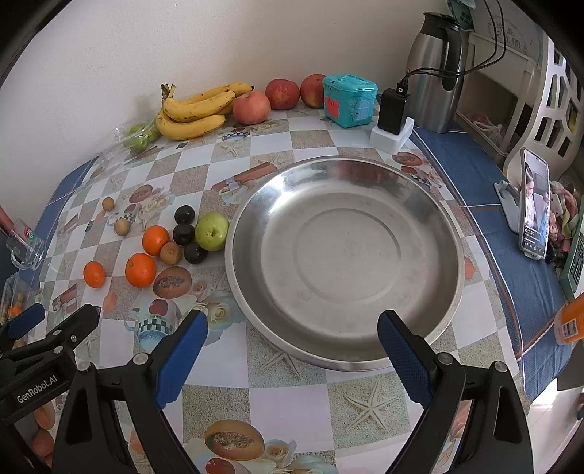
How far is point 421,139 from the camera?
0.327 metres

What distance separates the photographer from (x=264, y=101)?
13.44 inches

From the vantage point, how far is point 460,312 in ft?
0.569

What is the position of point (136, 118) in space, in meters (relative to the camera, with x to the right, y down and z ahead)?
(-0.413, -0.353, 0.413)

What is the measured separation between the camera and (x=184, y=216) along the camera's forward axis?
0.814ft

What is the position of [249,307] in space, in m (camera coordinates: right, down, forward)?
(-0.032, 0.044, 0.168)

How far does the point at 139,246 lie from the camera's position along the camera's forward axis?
0.252 meters

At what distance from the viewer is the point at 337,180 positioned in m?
0.262

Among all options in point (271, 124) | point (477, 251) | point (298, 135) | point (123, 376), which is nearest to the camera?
point (123, 376)

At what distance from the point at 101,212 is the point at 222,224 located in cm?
31.1

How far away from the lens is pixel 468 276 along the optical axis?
190 millimetres

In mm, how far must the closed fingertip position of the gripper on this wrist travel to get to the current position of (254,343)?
78

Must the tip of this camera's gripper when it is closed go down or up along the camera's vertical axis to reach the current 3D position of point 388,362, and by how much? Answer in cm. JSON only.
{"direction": "down", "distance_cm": 4.4}

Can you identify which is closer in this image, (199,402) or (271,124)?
(199,402)

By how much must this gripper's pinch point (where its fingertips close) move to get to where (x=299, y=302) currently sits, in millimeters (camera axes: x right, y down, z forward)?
(7, 11, 70)

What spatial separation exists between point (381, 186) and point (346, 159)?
53 mm

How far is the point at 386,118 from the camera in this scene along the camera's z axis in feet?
0.889

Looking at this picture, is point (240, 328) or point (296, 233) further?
point (296, 233)

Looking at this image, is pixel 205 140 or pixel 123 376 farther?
pixel 205 140

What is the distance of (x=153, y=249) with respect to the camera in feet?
0.716

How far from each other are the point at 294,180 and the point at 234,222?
0.292ft

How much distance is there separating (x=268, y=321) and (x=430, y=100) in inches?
19.06

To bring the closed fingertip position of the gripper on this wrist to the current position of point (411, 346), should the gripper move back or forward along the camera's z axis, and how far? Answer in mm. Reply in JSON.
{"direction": "back", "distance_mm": 55}

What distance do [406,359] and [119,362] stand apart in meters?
0.269

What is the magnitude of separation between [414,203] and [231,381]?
0.868ft

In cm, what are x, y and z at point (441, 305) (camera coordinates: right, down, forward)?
(13.3, 4.8, 16.0)

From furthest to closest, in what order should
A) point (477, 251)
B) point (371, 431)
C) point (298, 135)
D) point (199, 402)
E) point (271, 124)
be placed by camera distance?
point (271, 124)
point (298, 135)
point (477, 251)
point (199, 402)
point (371, 431)
